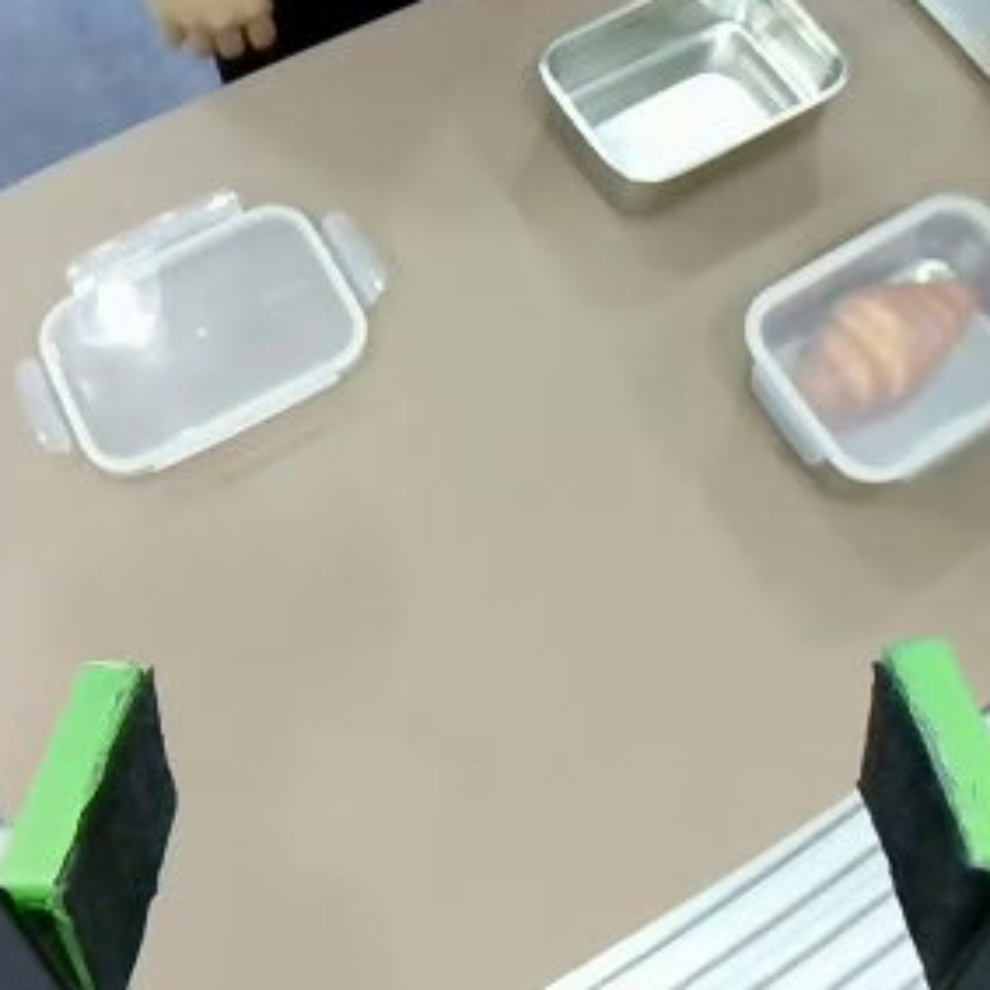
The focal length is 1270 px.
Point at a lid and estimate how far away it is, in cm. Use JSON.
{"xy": [211, 316], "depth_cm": 76.2}
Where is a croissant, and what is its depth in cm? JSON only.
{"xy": [879, 348], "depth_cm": 76.3}
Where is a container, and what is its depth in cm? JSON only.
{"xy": [715, 68], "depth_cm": 87.2}
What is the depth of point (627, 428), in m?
0.746
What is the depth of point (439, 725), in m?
0.663
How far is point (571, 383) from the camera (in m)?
0.757
